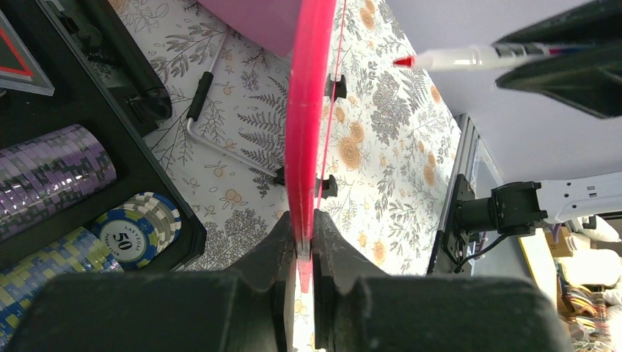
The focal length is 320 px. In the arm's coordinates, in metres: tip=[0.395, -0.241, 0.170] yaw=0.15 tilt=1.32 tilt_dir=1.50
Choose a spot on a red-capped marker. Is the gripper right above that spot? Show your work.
Red-capped marker: pixel (407, 61)
Where the gripper would land: (185, 252)
Gap right in the picture ≈ 0.001 m
Gap up in the picture ≈ 0.054 m
Picture right, in the arm's axes = (cos(yaw), sin(yaw)) = (cos(0.15), sin(0.15)) = (0.989, 0.149)
Picture up, in the arm's axes = (-sin(yaw), cos(yaw)) = (-0.149, 0.989)
Move = gap right × picture right + gap up × picture up = 0.001 × (0.989, 0.149) + 0.054 × (-0.149, 0.989) = (-0.007, 0.054) m
New position = tip + move = (0.395, -0.241) + (-0.007, 0.054) = (0.388, -0.187) m
Distance to move = √((-0.007)² + 0.054²) = 0.054 m
Lined up (within 0.02 m)? 0.054 ≥ 0.02, so no
